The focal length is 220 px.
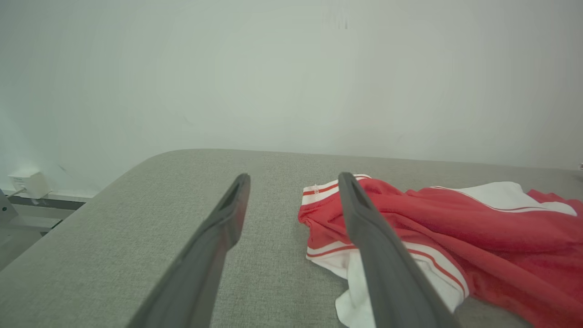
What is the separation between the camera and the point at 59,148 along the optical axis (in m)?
0.65

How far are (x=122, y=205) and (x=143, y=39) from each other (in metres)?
0.44

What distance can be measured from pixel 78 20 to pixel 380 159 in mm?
775

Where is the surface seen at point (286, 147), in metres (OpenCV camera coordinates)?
(-0.016, -0.071, 0.618)

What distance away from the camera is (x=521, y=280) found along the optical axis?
0.17 meters

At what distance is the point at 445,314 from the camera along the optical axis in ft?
0.17

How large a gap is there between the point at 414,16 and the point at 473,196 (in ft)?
1.39

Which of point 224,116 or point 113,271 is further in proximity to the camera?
point 224,116

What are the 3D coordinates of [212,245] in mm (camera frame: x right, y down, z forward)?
(-26, 24, 72)

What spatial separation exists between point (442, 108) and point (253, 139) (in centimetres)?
50.1

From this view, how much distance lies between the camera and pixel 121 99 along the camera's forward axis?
1.888 feet

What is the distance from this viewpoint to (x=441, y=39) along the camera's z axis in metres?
0.49

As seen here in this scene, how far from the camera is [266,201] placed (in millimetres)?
299

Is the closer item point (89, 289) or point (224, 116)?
point (89, 289)

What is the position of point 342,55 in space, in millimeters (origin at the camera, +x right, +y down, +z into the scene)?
(117, -276, 512)

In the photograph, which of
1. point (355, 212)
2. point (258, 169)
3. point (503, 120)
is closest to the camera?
point (355, 212)

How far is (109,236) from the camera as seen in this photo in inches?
9.80

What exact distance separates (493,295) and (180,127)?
2.246 ft

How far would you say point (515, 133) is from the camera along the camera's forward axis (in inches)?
22.71

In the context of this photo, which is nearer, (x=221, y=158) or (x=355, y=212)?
(x=355, y=212)

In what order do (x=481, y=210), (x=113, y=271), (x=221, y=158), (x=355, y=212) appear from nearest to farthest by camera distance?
(x=355, y=212) < (x=113, y=271) < (x=481, y=210) < (x=221, y=158)

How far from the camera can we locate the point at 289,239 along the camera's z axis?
9.55 inches

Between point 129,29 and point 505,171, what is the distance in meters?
0.88
